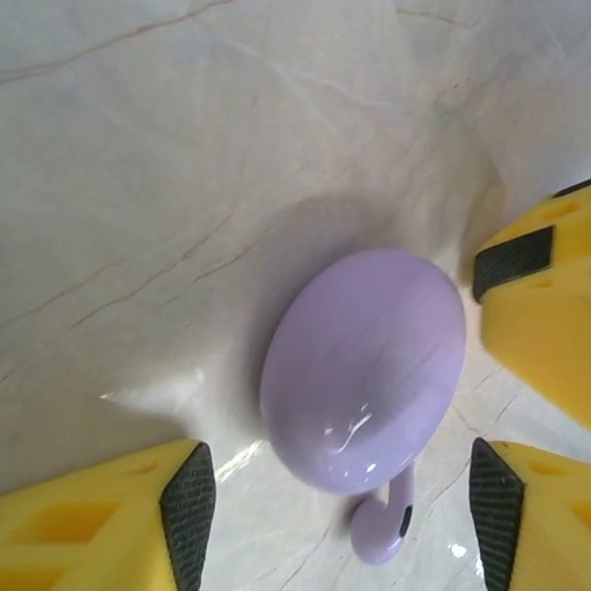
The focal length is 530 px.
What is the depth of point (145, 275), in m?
0.078
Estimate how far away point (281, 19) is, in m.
0.083
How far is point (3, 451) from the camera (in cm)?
7.0
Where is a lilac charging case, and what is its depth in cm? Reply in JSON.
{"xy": [363, 368], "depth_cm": 9.5}
